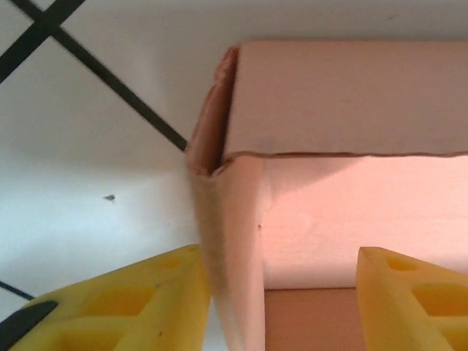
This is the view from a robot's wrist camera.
I need to point straight at the paper box near <425, 151>. How much left/right, how much up/down?
1. 2.1 cm to the right / 4.5 cm up
2. 2.1 cm to the left / 4.5 cm down
3. 2.1 cm to the right / 4.5 cm down
4. 2.1 cm to the left / 4.5 cm up
Answer: 1
